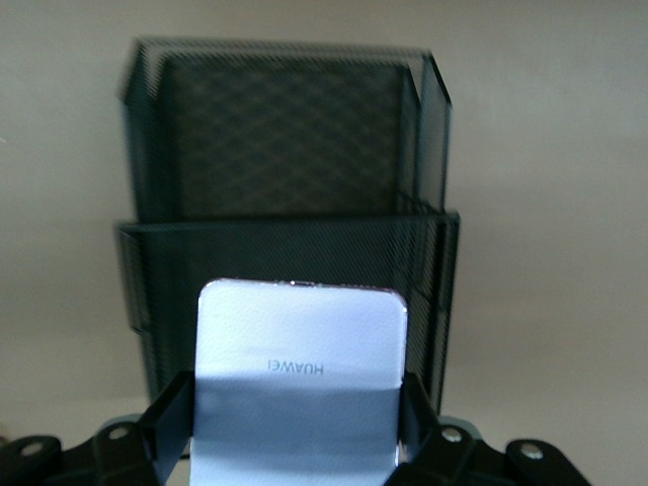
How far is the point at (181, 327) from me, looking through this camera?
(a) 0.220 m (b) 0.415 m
(b)
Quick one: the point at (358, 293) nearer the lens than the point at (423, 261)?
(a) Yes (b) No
(a)
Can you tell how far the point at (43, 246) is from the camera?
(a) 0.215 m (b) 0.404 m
(b)
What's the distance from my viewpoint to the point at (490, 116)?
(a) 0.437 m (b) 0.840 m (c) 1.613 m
(a)
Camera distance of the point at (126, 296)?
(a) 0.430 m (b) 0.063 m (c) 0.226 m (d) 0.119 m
(a)
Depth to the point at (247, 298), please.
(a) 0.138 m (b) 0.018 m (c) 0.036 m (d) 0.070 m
(a)
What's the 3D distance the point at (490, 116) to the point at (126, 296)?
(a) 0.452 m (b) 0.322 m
(a)
